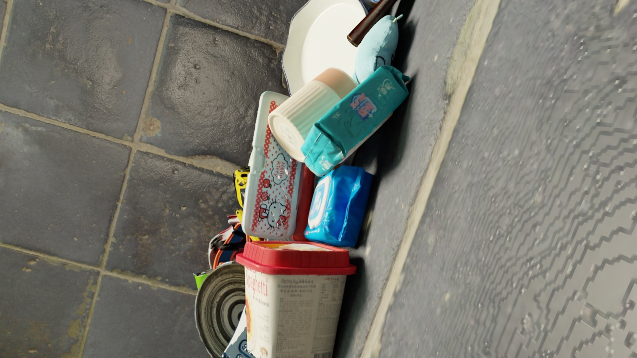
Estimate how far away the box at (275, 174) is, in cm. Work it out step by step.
Edges: (287, 96), (265, 239)
True size ≈ 20.7 cm
Size in pixels = √((287 - 265)² + (239 - 96)²) = 145 px
Focal length ≈ 460 px
Distance = focal length × true size / size in pixels = 460 × 20.7 / 145 = 65.7 cm
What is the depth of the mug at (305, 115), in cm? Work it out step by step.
Edges: (340, 69), (284, 149)
True size ≈ 13.0 cm
Size in pixels = √((340 - 284)² + (149 - 69)²) = 98 px
Distance = focal length × true size / size in pixels = 460 × 13.0 / 98 = 61.0 cm
